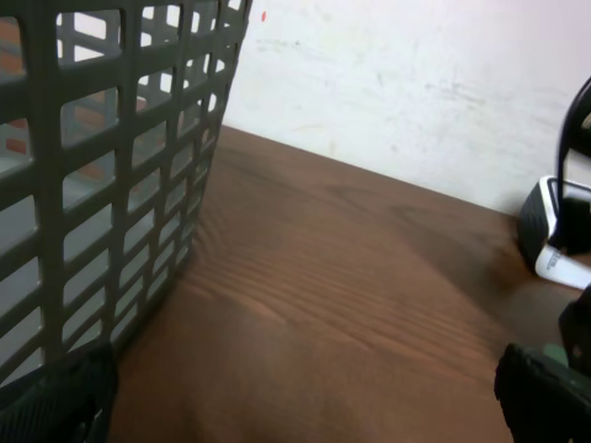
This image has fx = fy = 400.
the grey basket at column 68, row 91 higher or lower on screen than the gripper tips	higher
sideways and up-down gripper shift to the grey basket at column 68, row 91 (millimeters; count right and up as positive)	(-63, +57)
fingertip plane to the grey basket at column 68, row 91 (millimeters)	40
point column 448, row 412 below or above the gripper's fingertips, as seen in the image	below
